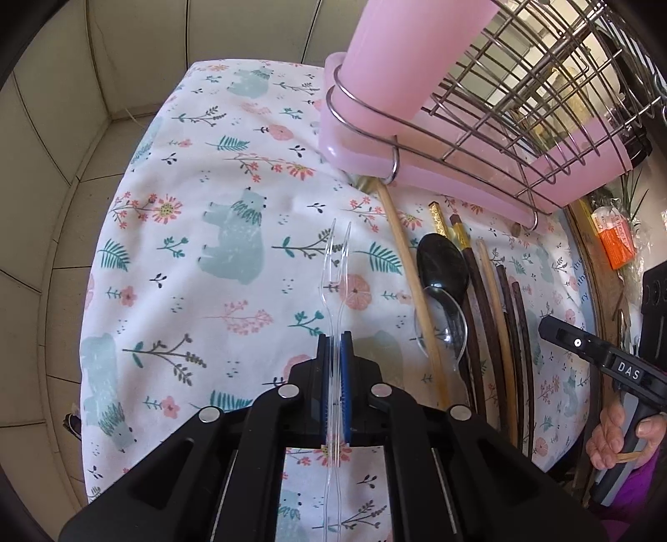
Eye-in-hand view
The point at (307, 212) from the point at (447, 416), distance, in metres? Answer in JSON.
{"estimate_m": 0.136}
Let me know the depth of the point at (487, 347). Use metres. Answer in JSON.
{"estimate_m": 0.169}
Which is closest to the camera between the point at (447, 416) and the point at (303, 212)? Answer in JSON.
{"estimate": "point at (447, 416)"}
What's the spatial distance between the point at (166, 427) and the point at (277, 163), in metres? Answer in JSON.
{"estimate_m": 0.173}
